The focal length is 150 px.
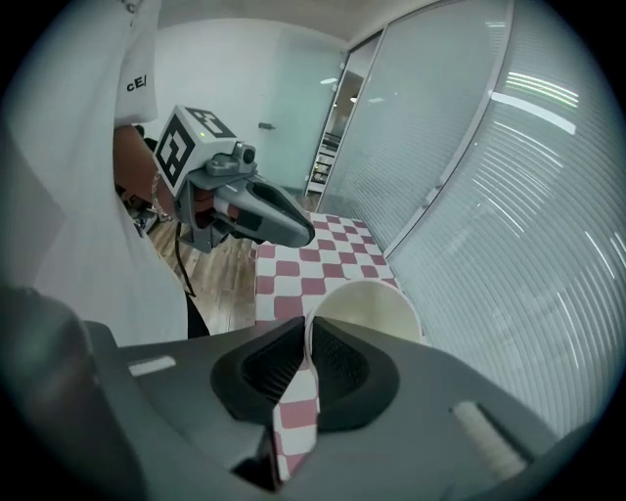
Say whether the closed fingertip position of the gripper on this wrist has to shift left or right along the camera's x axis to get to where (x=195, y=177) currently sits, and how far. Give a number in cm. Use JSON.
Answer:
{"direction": "left", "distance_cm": 10.0}

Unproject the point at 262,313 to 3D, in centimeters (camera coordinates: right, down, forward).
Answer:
(-13.5, 18.9, 39.0)

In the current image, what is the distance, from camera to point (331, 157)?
8.433ft

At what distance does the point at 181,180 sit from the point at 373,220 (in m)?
0.920

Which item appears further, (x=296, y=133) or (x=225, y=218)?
(x=296, y=133)

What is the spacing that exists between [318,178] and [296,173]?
0.560m

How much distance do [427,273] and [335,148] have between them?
2.708 metres

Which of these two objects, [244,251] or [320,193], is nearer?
[244,251]

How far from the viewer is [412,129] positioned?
0.564m

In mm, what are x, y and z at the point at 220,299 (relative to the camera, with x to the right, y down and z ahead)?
(-771, 455, 1127)

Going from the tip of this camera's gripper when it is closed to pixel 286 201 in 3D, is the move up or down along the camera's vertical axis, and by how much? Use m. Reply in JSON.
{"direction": "up", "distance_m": 0.111}

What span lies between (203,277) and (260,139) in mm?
2086

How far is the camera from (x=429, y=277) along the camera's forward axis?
0.510m

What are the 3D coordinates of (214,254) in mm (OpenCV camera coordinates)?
(-1004, 82, 1406)

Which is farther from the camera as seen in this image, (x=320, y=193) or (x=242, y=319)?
(x=320, y=193)

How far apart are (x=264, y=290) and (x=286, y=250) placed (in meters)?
0.191

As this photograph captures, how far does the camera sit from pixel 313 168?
2519 millimetres

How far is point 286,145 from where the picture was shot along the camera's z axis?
211.0cm

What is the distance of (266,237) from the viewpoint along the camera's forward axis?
0.147 metres

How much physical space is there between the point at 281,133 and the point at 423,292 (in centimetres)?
259.3

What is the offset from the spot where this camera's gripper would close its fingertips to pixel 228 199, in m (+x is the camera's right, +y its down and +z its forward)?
(-0.071, -0.099, 0.021)

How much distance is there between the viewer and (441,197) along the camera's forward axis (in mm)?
465

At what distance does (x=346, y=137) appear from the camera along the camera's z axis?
4.050 ft

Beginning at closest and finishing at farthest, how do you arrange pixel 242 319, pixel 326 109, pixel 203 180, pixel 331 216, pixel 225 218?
pixel 203 180 < pixel 225 218 < pixel 331 216 < pixel 242 319 < pixel 326 109

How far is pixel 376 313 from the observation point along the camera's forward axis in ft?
0.410

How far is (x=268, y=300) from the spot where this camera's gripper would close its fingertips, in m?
0.353

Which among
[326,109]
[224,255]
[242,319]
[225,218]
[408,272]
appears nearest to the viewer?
[225,218]
